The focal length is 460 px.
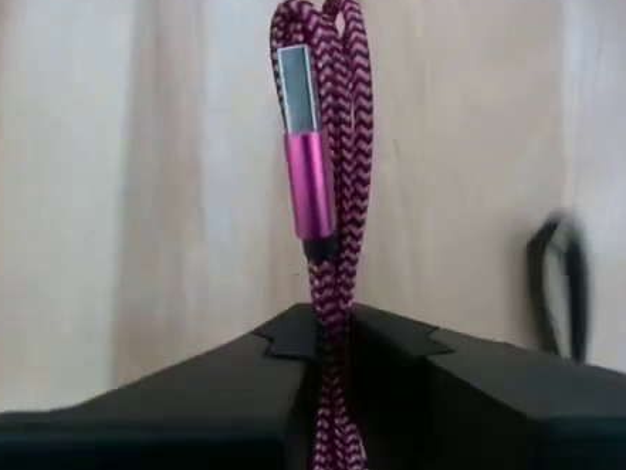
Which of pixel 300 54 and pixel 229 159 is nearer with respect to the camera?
pixel 300 54

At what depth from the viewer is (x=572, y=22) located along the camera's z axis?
0.168 metres

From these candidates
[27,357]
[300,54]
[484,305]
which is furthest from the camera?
[484,305]

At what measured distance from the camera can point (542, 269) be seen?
15.9 cm

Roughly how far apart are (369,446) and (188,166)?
0.101 meters

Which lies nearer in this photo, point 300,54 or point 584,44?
point 300,54

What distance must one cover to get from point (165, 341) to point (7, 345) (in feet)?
0.158

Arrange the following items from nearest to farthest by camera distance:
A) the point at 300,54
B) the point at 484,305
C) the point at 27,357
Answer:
1. the point at 300,54
2. the point at 27,357
3. the point at 484,305

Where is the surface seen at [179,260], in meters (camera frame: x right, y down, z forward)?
(-0.042, 0.008, 0.143)

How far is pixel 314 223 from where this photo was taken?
87 mm

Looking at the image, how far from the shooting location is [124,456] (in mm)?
32

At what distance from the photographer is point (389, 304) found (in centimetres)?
15.1

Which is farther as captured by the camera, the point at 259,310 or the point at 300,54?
the point at 259,310

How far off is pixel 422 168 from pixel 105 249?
0.106 metres

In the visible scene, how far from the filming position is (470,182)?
15.8cm

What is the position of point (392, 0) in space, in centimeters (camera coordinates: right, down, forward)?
(2.7, -8.0, 16.0)

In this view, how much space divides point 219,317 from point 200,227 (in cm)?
2.9

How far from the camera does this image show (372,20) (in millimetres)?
158

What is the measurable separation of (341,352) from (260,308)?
6.1cm

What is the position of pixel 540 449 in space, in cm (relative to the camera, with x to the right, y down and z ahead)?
(1.9, 1.8, 4.0)

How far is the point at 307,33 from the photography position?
0.089 m

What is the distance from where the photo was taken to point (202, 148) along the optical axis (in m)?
0.147

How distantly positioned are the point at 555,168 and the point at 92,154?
155 mm
